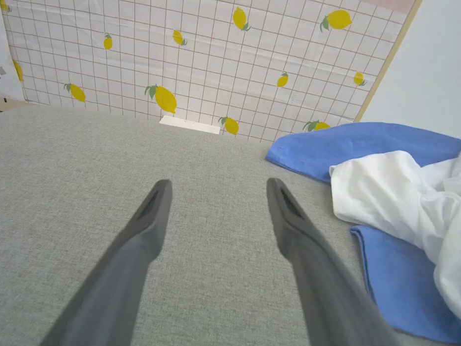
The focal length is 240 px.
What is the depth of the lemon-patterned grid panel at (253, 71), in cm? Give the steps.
Real size: about 127.8 cm
Edge pixels: (23, 71), (385, 71)
Size in pixels = 385 - 23 = 362 px
Depth = focal length * real size / size in pixels = 240 * 127.8 / 362 = 84.7 cm
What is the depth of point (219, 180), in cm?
29.3
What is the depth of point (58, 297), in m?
0.16
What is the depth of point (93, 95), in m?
0.93
